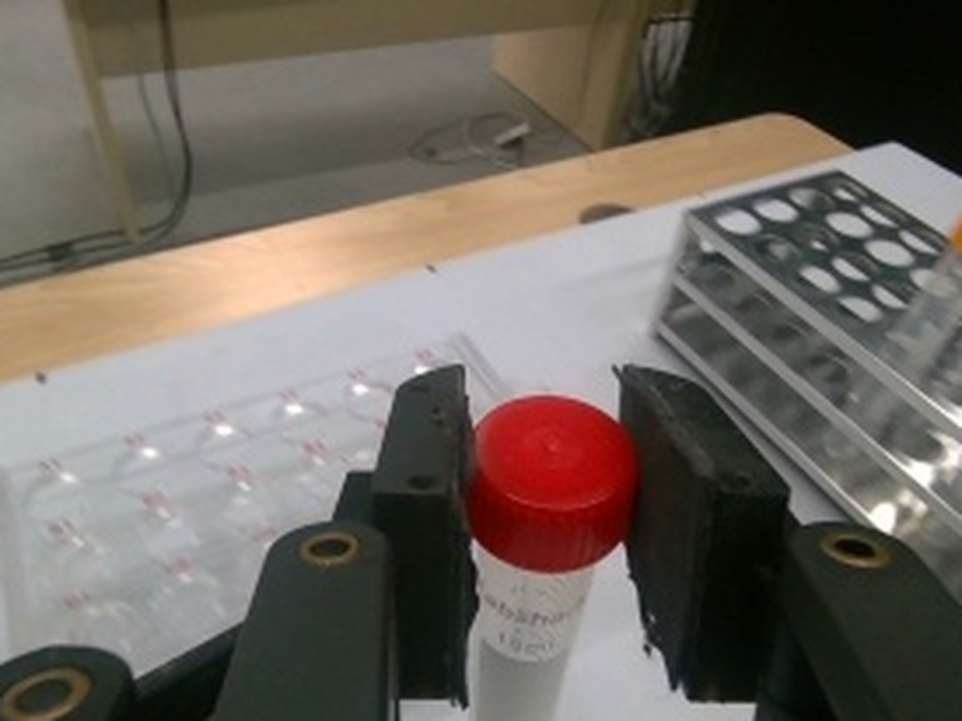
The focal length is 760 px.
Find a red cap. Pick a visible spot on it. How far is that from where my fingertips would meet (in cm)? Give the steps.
Where the fingertips would meet: at (532, 433), depth ~ 11.2 cm
Red cap: at (550, 498), depth ~ 9.1 cm
Forward = object depth - fingertip depth = 9.1 - 11.2 = -2.1 cm
Right of the fingertips ~ 0.0 cm
Down from the fingertips ~ 0.7 cm
Distance = sqrt(forward**2 + right**2 + down**2) = sqrt((-2.1)**2 + 0.0**2 + 0.7**2) = 2.2 cm
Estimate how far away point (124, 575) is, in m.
0.198
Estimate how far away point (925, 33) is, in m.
1.072
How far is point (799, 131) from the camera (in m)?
0.618
